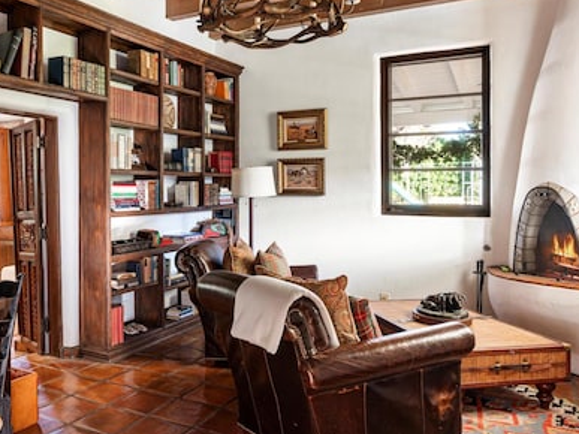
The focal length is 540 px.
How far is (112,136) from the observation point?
4207 mm

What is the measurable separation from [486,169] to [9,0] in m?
4.14

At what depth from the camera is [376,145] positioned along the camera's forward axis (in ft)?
17.8

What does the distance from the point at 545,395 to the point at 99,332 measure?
3.06 meters

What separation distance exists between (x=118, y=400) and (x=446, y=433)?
76.2 inches

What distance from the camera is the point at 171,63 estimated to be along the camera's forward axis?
4.94 m

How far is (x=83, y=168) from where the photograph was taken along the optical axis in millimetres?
4122

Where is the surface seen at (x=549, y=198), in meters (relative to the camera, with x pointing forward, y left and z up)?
(4.35, -1.96, 0.15)

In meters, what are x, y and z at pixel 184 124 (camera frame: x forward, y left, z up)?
(5.36, 1.07, 0.94)

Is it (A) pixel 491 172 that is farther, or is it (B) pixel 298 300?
(A) pixel 491 172

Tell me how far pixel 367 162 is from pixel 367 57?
1.03 metres

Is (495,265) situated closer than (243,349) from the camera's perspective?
No

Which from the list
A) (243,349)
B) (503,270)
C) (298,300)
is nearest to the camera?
(298,300)

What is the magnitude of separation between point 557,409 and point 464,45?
3.12m

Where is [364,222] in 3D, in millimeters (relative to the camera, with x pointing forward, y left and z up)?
(5484, -725, -45)

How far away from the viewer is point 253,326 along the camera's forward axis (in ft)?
7.74

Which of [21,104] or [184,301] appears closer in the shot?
[21,104]

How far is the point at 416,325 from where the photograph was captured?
3558 millimetres

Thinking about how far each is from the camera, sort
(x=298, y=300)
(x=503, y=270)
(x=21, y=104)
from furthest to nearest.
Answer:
(x=503, y=270) → (x=21, y=104) → (x=298, y=300)

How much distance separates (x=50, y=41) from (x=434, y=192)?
12.0ft

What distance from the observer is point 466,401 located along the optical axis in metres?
3.57

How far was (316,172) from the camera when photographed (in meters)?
5.64

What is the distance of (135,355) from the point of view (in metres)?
4.28
